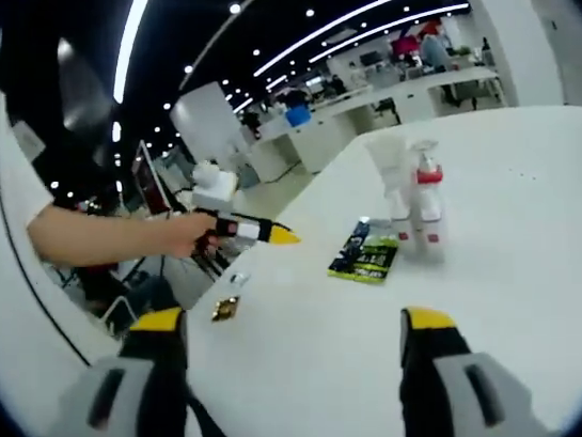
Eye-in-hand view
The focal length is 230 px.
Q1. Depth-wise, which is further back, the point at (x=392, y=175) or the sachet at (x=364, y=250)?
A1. sachet at (x=364, y=250)

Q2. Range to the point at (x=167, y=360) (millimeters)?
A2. 61

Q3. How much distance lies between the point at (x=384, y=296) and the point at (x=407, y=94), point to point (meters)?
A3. 2.180

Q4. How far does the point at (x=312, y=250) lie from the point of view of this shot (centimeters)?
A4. 46.9

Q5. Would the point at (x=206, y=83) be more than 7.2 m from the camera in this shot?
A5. no

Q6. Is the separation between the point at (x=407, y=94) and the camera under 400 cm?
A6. yes

